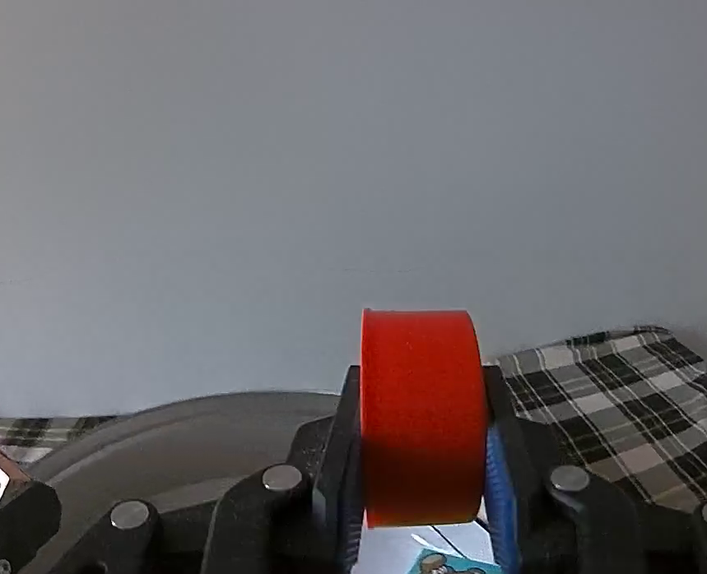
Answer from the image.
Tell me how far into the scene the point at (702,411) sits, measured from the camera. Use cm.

28.8 centimetres

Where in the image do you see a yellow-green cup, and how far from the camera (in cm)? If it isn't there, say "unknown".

unknown

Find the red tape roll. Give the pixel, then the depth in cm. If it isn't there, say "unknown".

(420,417), 9.6 centimetres

